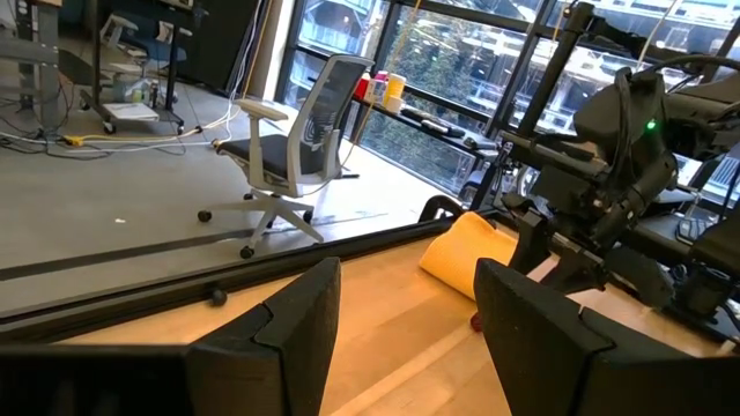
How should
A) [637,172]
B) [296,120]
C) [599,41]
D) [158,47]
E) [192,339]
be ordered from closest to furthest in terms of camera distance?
[192,339]
[637,172]
[599,41]
[296,120]
[158,47]

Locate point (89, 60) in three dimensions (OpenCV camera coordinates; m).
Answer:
(-2.058, -1.100, 2.684)

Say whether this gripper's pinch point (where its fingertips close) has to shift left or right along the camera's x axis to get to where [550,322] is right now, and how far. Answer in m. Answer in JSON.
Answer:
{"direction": "right", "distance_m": 0.023}

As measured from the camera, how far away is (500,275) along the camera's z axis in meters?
0.092

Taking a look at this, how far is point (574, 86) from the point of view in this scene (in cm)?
304.1

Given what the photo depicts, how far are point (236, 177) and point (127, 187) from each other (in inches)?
28.10

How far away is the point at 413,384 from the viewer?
0.310 metres

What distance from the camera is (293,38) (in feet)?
14.383

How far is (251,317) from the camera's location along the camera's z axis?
0.069 meters

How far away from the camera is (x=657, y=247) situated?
2.904ft

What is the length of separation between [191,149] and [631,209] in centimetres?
302.7

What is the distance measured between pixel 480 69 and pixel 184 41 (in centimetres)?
261.4

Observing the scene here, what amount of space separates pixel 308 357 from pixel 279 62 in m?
4.785

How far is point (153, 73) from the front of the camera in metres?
2.976

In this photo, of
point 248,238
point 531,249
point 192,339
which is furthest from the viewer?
point 248,238

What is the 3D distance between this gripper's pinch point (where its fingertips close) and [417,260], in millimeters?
419

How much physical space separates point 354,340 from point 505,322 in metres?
0.268

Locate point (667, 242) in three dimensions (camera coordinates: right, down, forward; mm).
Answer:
(693, 70, 871)

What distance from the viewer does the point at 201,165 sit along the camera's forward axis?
8.724 feet

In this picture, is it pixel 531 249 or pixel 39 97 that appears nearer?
pixel 531 249

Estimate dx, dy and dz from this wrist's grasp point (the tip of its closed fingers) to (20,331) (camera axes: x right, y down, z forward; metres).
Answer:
(-0.230, 0.055, 0.122)

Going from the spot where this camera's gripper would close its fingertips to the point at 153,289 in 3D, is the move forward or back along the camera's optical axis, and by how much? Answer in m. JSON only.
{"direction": "forward", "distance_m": 0.186}

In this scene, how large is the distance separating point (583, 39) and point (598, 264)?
1005 mm

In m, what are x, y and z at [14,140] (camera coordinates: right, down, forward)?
(-2.088, -0.418, 2.156)

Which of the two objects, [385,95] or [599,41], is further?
[385,95]

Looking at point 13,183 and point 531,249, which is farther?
point 13,183

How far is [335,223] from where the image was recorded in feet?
8.357
